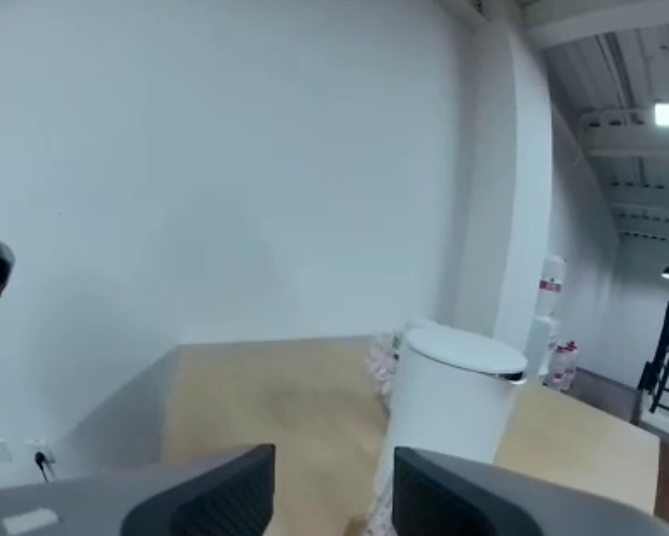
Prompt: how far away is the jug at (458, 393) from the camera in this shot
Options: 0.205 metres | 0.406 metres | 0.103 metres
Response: 0.205 metres

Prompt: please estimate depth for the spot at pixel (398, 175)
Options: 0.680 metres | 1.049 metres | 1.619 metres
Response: 1.049 metres

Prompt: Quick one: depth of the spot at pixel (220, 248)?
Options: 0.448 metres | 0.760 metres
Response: 0.760 metres

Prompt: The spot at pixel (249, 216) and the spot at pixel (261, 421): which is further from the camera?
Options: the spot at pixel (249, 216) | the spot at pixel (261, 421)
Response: the spot at pixel (249, 216)

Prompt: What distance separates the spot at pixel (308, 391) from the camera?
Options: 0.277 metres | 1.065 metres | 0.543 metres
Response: 0.543 metres

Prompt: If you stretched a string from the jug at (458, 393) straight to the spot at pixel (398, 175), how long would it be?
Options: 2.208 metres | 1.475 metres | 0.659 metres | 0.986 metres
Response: 0.986 metres

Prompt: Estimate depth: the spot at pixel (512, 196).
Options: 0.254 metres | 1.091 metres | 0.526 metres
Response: 1.091 metres

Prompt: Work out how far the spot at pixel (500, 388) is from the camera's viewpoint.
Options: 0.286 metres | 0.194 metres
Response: 0.194 metres

